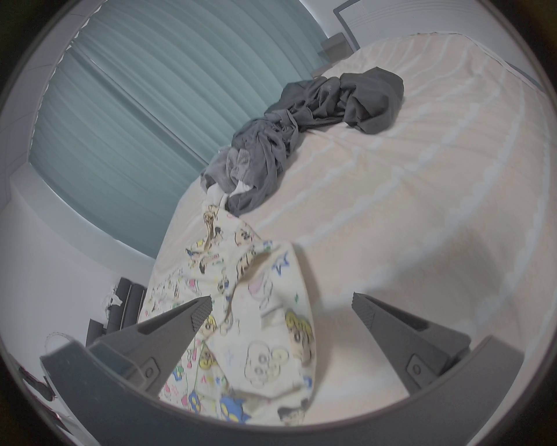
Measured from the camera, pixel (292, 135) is 30.4 centimeters away.
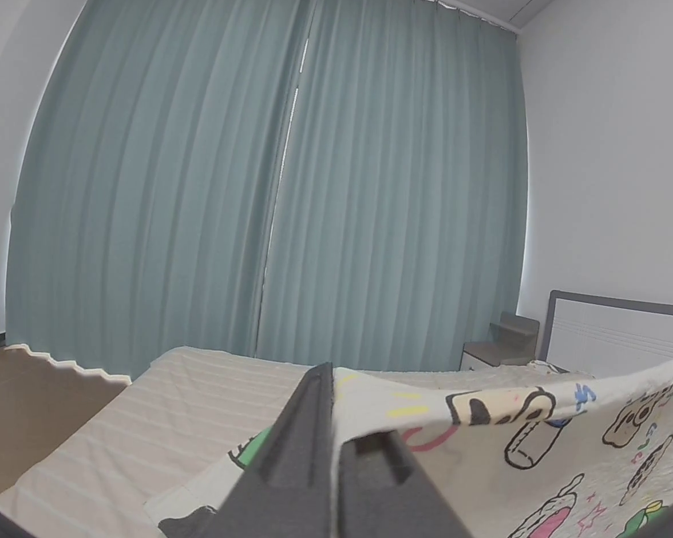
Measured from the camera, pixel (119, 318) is 144.5 centimeters away.
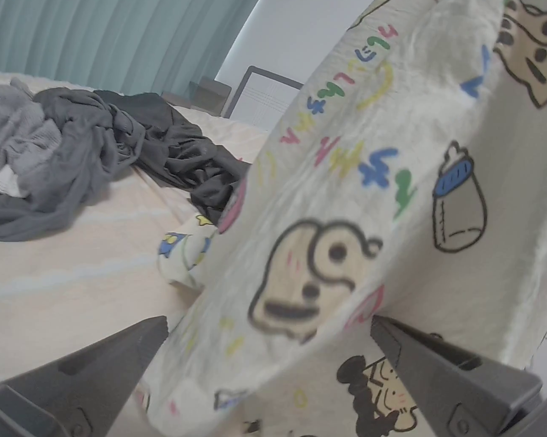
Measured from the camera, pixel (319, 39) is 111.0 centimeters away.
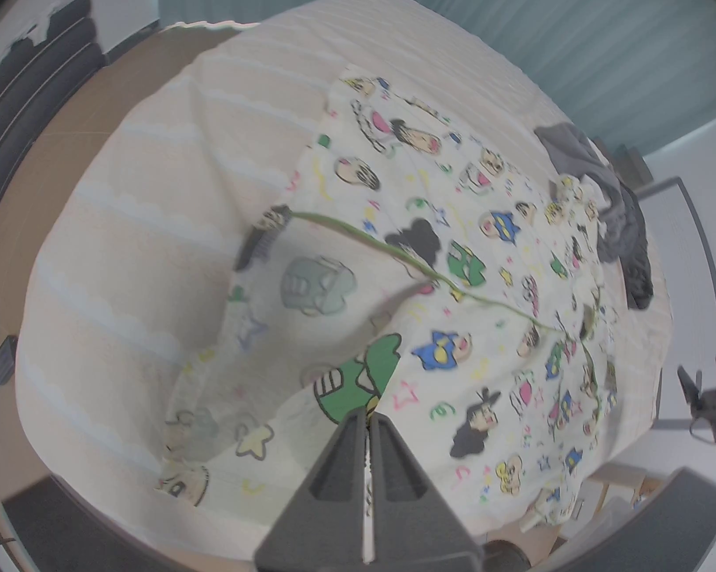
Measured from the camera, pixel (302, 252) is 14.7 centimeters away.
